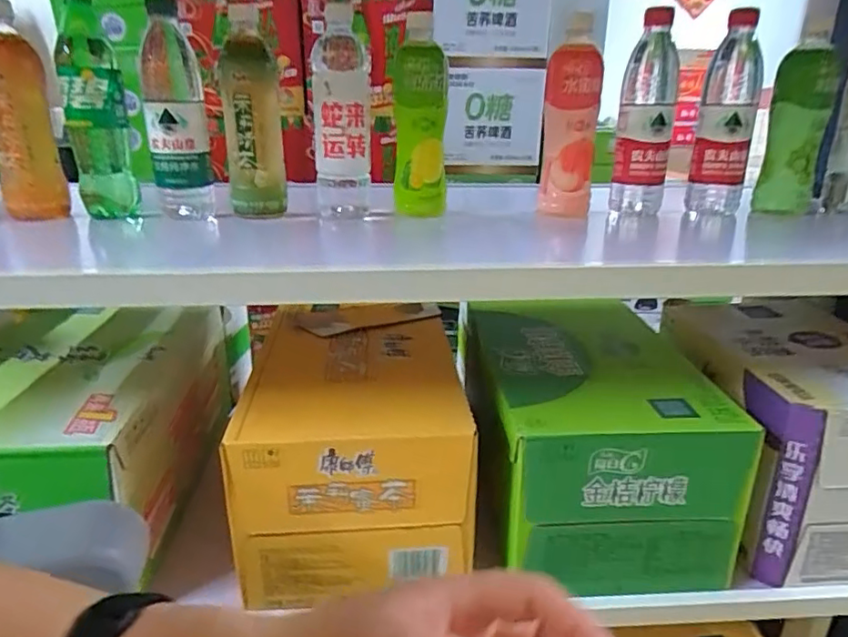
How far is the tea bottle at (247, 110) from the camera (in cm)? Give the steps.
Opposite edges: (240, 2), (263, 217)
True size ≈ 23.8 cm
Size in the image = √((263 - 240)² + (217 - 2)²) = 216 px
Focal length ≈ 580 px
Depth = focal length · true size / size in the image = 580 · 23.8 / 216 = 63.9 cm
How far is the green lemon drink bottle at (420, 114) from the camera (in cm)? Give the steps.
Opposite edges: (420, 11), (420, 217)
True size ≈ 23.3 cm
Size in the image = 217 - 11 = 206 px
Depth = focal length · true size / size in the image = 580 · 23.3 / 206 = 65.6 cm
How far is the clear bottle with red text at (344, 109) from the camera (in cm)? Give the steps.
Opposite edges: (339, 0), (342, 217)
True size ≈ 24.0 cm
Size in the image = √((342 - 339)² + (217 - 0)²) = 217 px
Depth = focal length · true size / size in the image = 580 · 24.0 / 217 = 64.1 cm
